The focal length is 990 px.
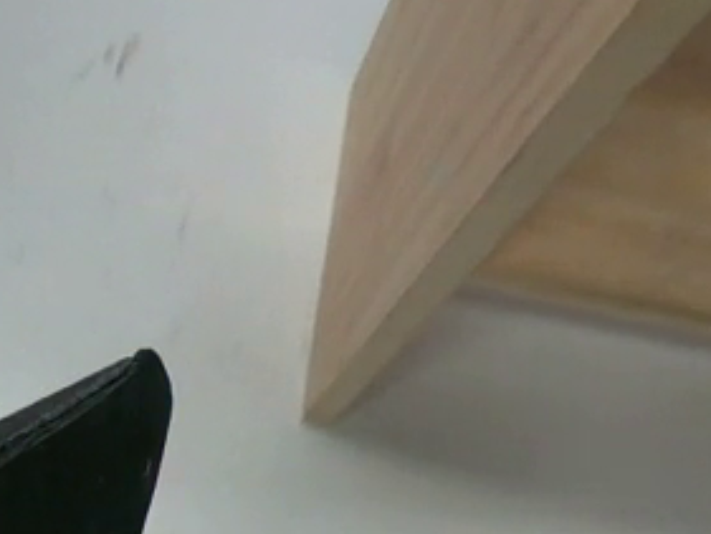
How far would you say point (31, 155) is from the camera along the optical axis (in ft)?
1.712

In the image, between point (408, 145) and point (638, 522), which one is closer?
point (408, 145)

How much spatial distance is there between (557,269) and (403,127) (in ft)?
0.356

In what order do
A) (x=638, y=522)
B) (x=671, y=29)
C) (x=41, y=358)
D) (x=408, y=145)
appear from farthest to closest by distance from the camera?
(x=638, y=522) → (x=41, y=358) → (x=408, y=145) → (x=671, y=29)

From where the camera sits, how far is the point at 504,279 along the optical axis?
318 mm

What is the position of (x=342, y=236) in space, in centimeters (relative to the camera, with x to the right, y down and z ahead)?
(-0.5, -1.5, 49.6)

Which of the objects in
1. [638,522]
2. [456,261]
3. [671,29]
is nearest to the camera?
[671,29]

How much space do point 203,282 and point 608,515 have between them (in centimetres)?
24.6

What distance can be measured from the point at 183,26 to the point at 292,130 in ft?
0.278

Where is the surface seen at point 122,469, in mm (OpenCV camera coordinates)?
(-31, 27, 138)

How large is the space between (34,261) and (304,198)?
0.140m

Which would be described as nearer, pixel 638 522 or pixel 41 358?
pixel 41 358

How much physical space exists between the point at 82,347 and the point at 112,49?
0.554 feet

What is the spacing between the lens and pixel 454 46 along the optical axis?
1.115 ft

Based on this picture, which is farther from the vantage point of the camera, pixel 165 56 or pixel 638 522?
pixel 165 56

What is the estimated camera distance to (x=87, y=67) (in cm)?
54.9

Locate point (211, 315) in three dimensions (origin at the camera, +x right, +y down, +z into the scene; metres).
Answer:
(-0.071, 0.024, 0.512)

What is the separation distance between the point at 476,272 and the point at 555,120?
0.093 m

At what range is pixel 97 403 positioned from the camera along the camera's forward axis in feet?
0.426

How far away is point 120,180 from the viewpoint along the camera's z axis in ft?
1.734

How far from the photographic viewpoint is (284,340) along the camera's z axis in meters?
0.516

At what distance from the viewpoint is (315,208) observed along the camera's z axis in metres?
0.548

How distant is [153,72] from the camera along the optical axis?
1.825ft
